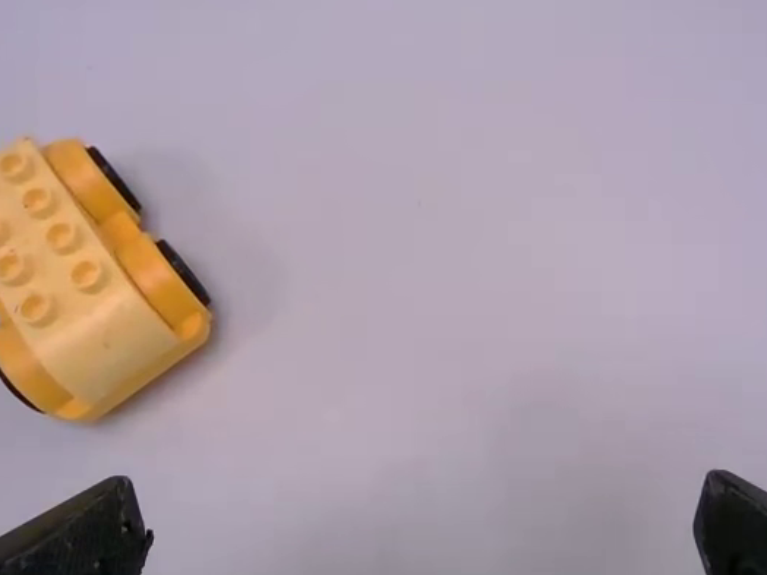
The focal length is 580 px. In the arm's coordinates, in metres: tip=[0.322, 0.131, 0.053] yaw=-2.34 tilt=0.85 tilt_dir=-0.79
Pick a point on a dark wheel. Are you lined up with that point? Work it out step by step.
Dark wheel: pixel (195, 284)
Going straight down, the gripper lands at: (413, 523)
Offset right in the image ≈ -0.070 m
Offset up in the image ≈ 0.071 m
Image right, in the arm's axes = (cos(yaw), sin(yaw)) = (cos(-2.34), sin(-2.34)) = (-0.696, -0.718)
Image up, in the arm's axes = (-sin(yaw), cos(yaw)) = (0.718, -0.696)
Move = offset right × image right + offset up × image up = -0.070 × (-0.696, -0.718) + 0.071 × (0.718, -0.696) = (0.100, 0.001) m
Target = tip + move = (0.322, 0.131) + (0.100, 0.001) = (0.422, 0.132) m
Distance to move = √(0.100² + 0.001²) = 0.100 m
Lined up (within 0.02 m)? 0.100 ≥ 0.02, so no
